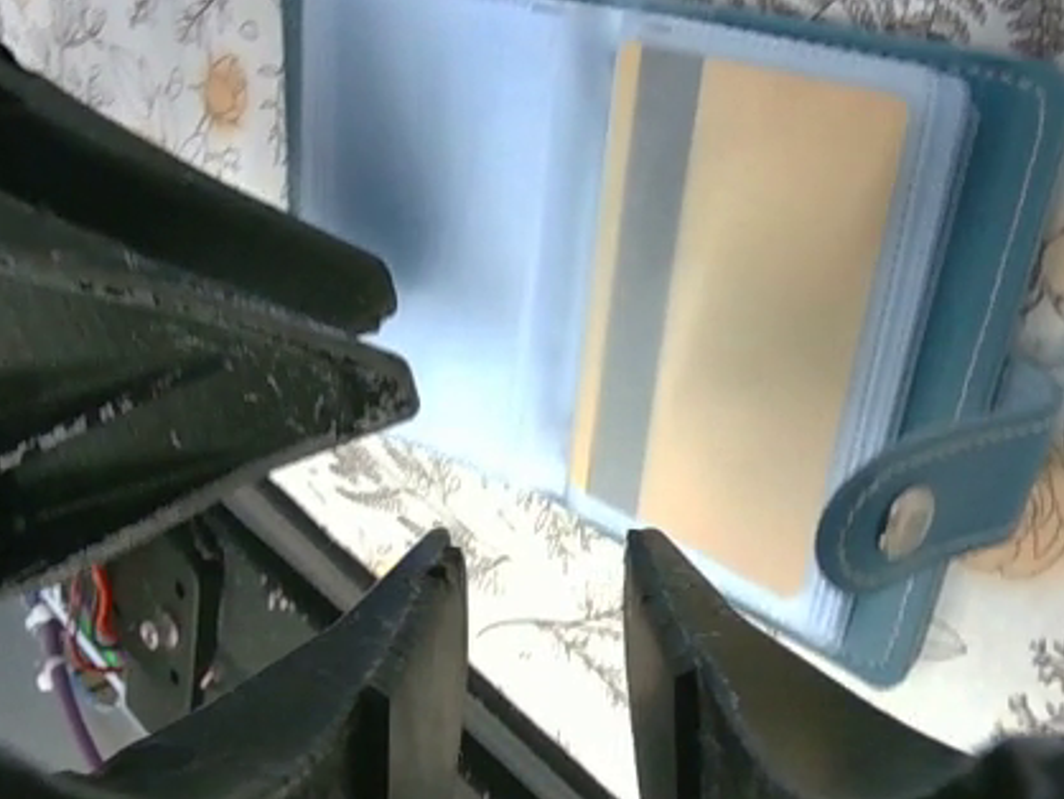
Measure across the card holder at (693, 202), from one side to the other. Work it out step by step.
Physical size: about 9.8 cm
Edge pixels: (609, 531), (702, 5)
Size in the image = sqrt((702 - 609)^2 + (531 - 5)^2) = 534 px
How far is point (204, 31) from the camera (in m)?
0.285
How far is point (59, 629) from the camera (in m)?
0.462
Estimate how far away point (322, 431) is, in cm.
18.8
